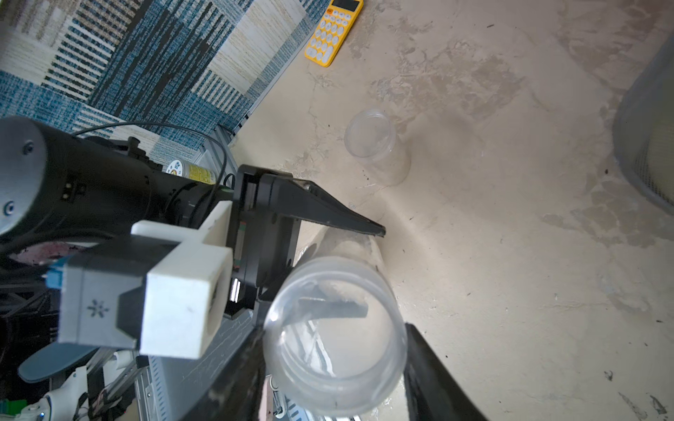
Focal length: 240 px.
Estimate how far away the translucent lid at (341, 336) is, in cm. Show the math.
Physical size ≈ 5.3 cm
Opposite edges: (264, 336), (405, 336)
Size in pixels = 405 − 264 = 141 px
Depth = focal length × physical size / size in pixels = 240 × 5.3 / 141 = 9.0 cm
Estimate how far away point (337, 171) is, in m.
0.458
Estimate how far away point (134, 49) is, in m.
0.477
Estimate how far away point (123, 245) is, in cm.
9.1
